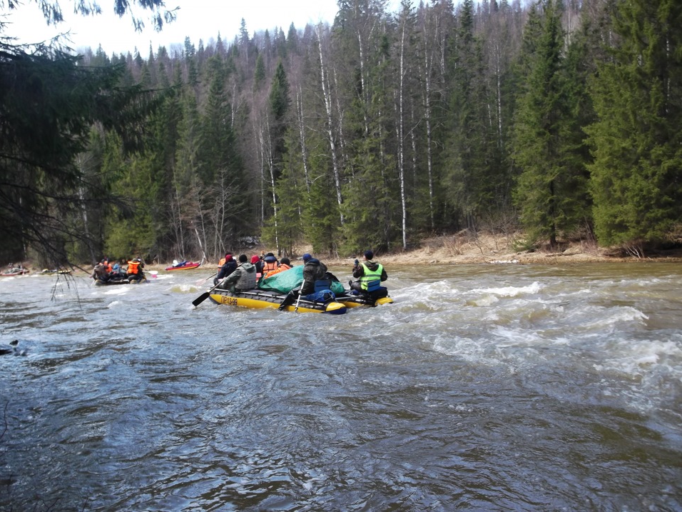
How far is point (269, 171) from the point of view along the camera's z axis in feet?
134

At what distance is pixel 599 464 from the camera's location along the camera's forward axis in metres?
4.10

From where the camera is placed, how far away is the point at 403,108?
2791 centimetres

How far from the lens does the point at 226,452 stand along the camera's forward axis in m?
4.65

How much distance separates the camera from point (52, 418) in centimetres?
549

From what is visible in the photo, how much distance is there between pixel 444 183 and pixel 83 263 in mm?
24257

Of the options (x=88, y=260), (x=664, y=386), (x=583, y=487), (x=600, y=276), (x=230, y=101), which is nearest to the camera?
(x=583, y=487)

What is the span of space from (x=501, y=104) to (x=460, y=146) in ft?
25.8

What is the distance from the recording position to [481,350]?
7547mm

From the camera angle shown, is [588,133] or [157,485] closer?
[157,485]

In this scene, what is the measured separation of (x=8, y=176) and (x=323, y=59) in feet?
82.1

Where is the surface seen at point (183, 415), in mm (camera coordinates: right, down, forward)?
(-1762, 1782, 5621)

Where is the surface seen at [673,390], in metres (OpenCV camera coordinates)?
(3.66, 1.48, 5.53)

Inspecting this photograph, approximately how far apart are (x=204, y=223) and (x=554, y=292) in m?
30.8

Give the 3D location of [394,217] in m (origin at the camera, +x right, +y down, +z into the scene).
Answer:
(3.11, -2.25, 29.34)

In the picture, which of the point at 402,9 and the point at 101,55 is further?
the point at 402,9

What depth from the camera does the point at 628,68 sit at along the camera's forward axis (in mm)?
18703

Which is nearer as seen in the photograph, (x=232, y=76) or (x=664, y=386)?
(x=664, y=386)

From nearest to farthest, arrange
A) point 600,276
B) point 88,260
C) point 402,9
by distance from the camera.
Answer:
point 88,260, point 600,276, point 402,9

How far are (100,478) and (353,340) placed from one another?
16.9 ft

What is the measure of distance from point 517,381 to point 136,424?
4.40 meters

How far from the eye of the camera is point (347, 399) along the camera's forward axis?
19.2 ft

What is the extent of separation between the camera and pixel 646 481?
3793 mm
